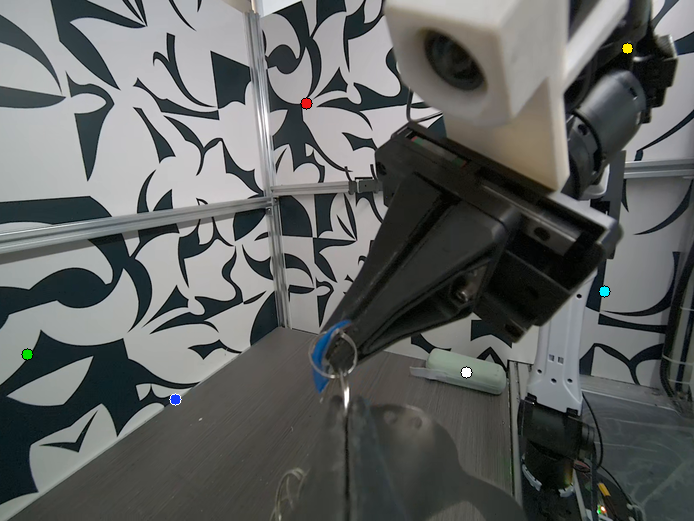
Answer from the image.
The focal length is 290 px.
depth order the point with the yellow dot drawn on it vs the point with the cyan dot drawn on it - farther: the point with the cyan dot drawn on it
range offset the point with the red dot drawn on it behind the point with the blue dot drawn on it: 117 millimetres
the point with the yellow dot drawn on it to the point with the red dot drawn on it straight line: 851 millimetres
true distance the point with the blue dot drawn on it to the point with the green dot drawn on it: 319 millimetres
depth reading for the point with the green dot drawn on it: 504 millimetres
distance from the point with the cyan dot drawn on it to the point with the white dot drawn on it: 339 millimetres
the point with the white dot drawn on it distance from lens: 683 millimetres
